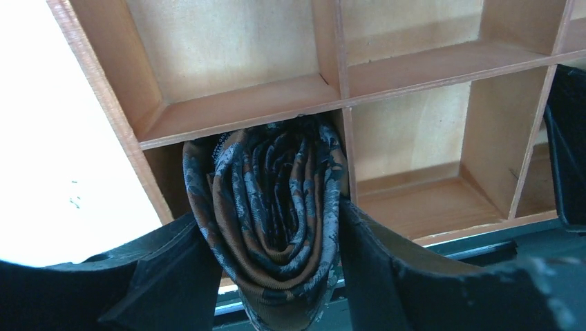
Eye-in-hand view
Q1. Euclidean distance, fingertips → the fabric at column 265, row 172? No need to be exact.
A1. 3 centimetres from the fingertips.

